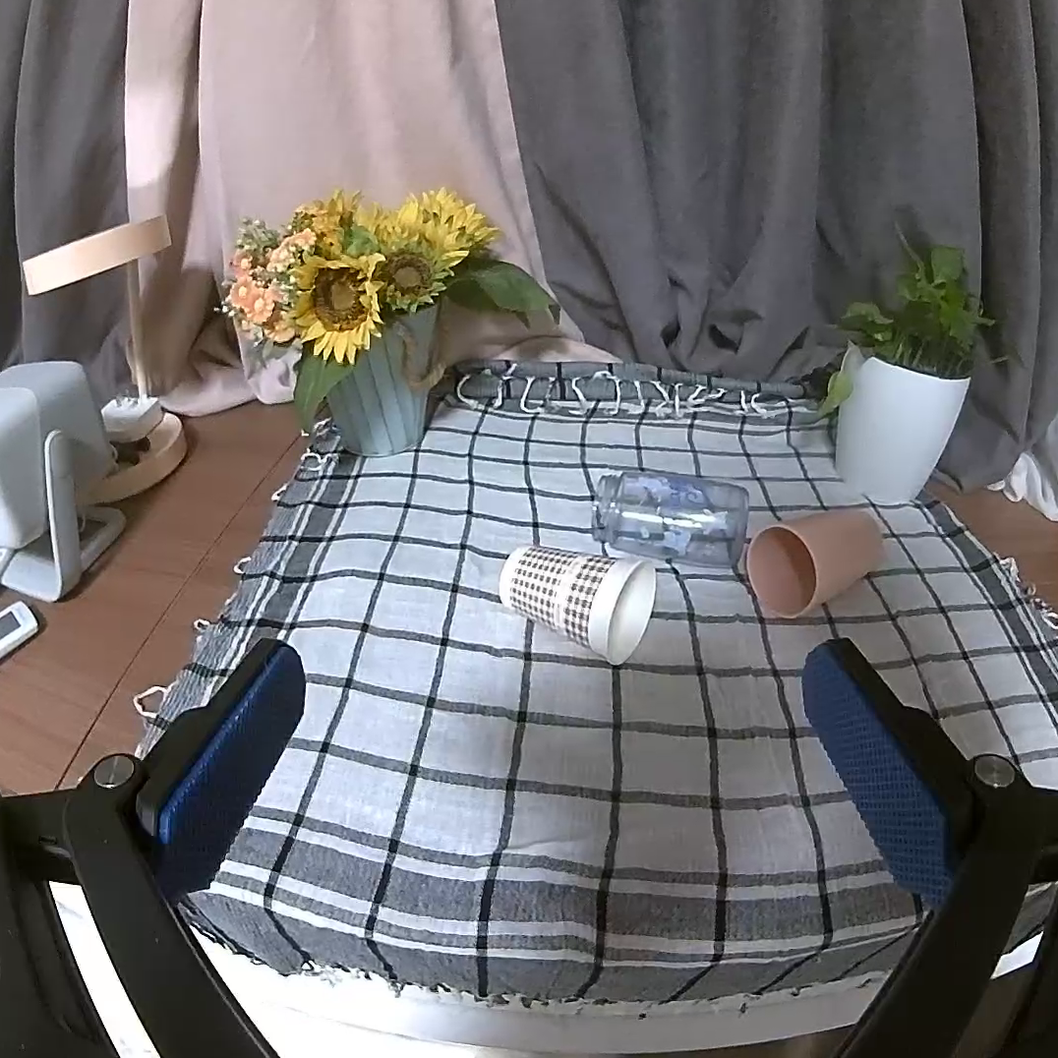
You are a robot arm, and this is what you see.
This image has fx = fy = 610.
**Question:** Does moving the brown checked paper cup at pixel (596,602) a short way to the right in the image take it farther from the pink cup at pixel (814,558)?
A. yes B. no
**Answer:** B

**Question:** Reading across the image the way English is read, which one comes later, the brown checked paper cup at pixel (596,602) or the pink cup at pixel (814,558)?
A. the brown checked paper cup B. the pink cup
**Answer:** B

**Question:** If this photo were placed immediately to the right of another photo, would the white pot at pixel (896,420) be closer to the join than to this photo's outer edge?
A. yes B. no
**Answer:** B

